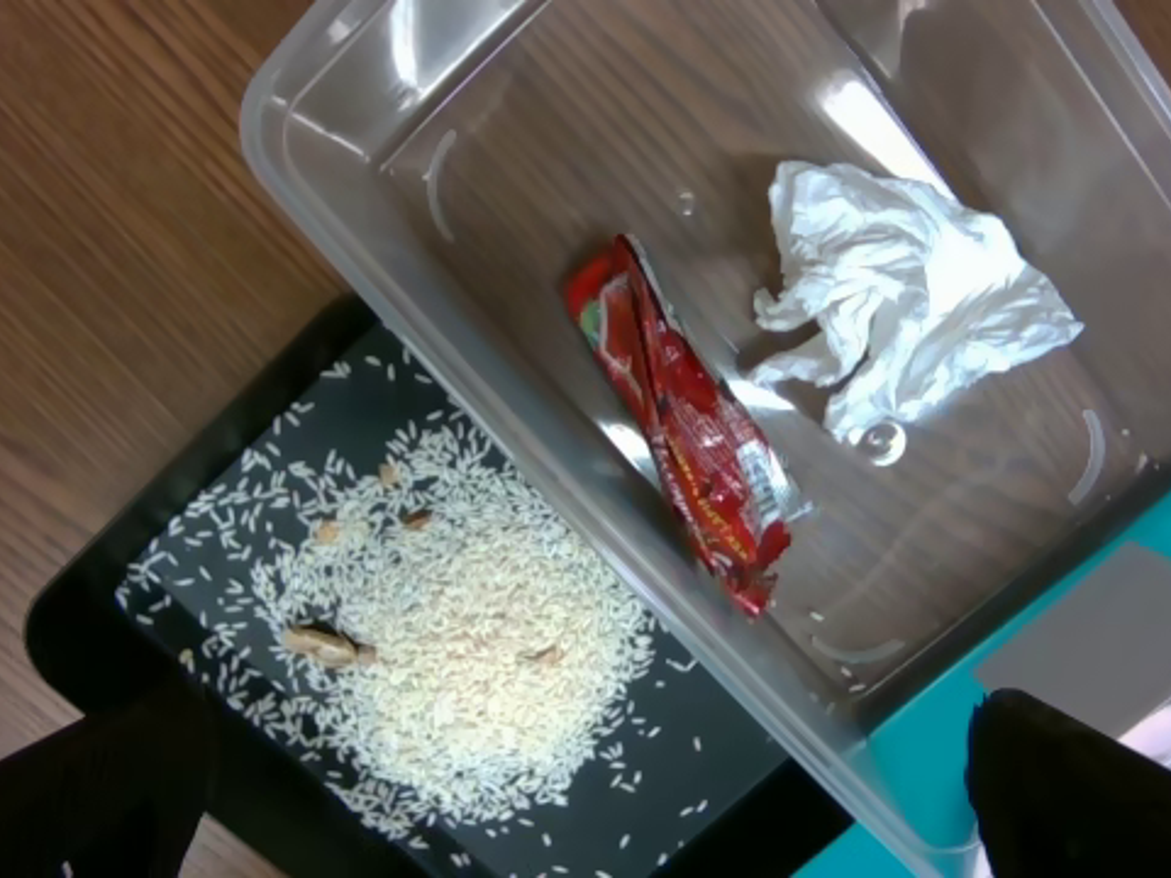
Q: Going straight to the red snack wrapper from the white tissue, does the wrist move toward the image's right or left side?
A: left
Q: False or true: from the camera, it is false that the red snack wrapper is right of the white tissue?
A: true
